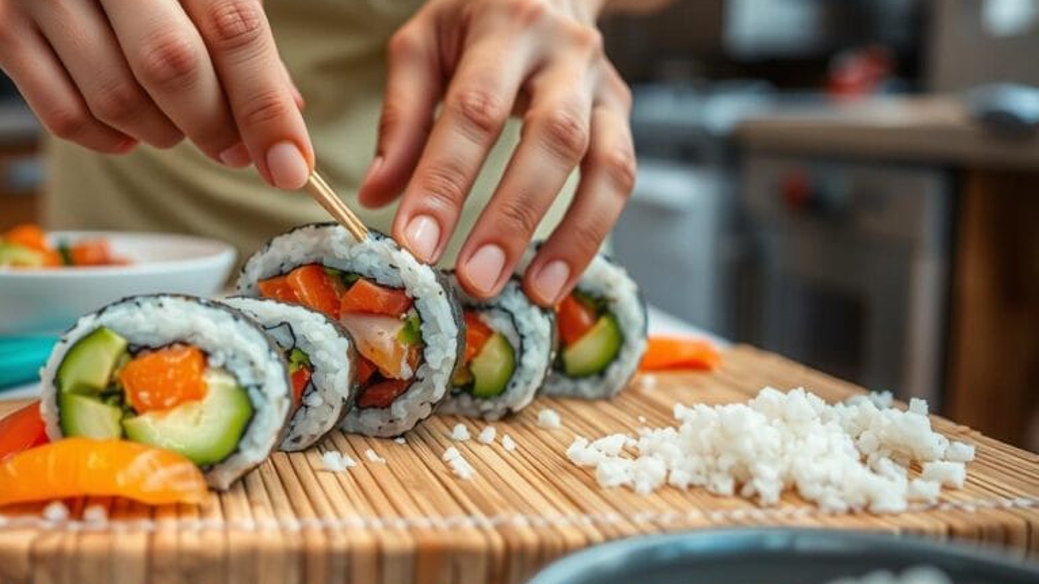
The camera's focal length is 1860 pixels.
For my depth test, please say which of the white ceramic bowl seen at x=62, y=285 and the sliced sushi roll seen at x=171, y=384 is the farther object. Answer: white ceramic bowl
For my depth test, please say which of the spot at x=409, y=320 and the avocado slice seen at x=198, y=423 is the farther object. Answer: spot at x=409, y=320
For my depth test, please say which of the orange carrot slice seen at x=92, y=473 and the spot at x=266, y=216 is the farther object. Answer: spot at x=266, y=216
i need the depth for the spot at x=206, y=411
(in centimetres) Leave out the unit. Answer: 45.3
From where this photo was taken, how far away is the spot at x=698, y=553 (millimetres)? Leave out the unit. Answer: 359
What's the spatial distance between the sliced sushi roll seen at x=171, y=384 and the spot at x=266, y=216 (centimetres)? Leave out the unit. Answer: 32.4
